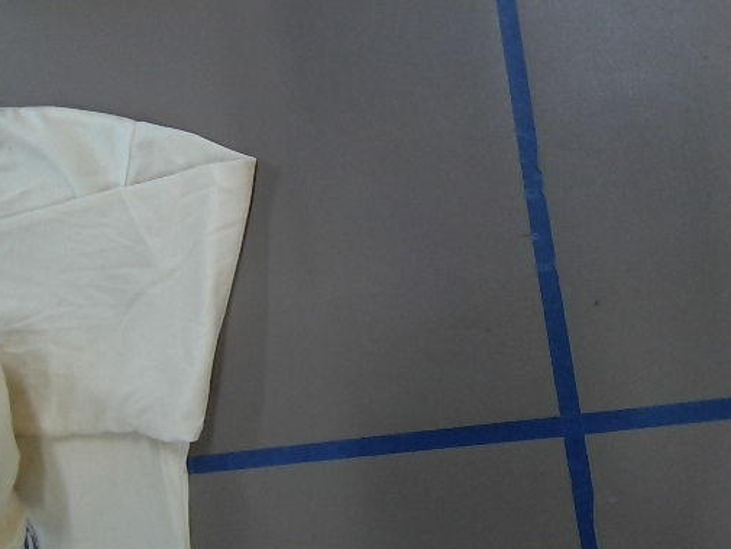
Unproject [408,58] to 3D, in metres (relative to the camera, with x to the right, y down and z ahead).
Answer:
(0.024, -0.117, 0.362)

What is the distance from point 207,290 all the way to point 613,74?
24.1 cm

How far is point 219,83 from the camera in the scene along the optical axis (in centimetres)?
39.5

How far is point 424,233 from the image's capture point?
35.2 centimetres

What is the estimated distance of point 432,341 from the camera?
0.347 m

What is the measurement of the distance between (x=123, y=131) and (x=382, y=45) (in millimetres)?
163

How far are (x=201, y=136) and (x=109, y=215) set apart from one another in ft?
0.236

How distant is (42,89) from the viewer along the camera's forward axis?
1.416 feet

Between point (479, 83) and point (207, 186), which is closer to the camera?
point (479, 83)

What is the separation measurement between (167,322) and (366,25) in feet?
0.655

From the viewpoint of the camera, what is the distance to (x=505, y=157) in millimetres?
343

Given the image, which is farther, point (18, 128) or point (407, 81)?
point (18, 128)

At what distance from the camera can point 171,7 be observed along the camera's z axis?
1.339 ft

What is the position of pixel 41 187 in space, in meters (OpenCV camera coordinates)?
(-0.201, -0.054, 0.425)

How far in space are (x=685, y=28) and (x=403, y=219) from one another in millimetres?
169

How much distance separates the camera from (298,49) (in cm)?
38.1

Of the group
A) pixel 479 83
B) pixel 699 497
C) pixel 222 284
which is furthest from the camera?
pixel 222 284

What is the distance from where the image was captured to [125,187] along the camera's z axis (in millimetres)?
399

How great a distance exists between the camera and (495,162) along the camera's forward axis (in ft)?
1.129

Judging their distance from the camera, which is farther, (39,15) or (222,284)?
(39,15)

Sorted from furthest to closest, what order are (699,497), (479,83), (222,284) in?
(222,284)
(479,83)
(699,497)

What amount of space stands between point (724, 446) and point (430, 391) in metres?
0.141

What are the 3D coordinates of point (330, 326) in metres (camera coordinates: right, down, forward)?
(-0.019, 0.028, 0.364)
